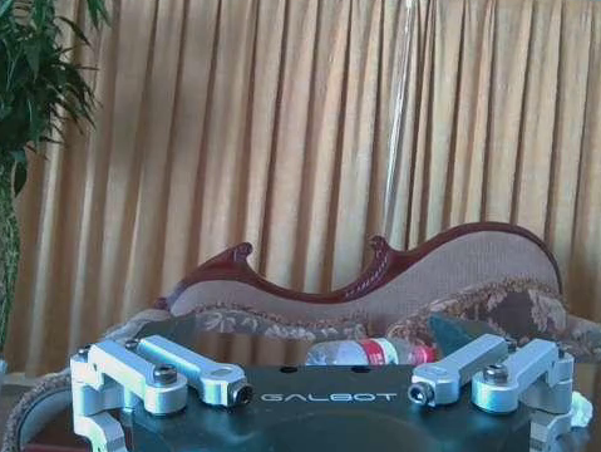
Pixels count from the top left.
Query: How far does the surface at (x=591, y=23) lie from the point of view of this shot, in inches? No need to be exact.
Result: 106
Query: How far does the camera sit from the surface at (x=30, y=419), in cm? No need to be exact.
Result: 111
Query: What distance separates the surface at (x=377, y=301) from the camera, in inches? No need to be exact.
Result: 81
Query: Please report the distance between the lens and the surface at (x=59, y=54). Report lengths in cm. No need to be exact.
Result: 186
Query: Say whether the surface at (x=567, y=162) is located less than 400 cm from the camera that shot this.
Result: yes
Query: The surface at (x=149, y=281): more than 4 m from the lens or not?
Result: no
